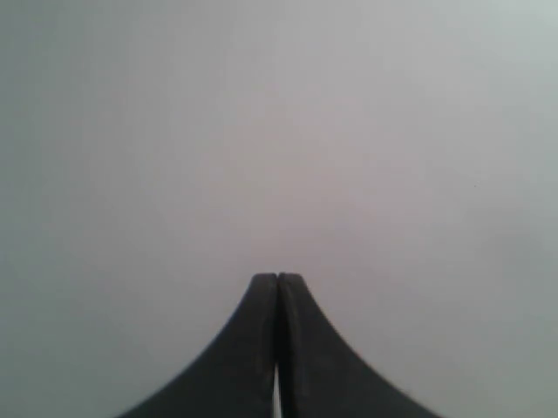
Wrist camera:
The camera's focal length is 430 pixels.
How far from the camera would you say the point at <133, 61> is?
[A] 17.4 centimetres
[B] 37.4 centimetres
B
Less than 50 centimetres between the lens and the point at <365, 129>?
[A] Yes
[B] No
A
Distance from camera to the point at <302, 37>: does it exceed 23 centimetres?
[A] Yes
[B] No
A
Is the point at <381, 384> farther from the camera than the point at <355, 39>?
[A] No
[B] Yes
A
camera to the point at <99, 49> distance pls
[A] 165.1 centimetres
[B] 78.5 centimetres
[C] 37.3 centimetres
C
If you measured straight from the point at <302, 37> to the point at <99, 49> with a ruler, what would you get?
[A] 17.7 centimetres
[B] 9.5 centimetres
A
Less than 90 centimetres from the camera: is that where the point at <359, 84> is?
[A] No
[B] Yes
B
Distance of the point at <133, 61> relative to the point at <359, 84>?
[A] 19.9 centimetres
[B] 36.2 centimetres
A
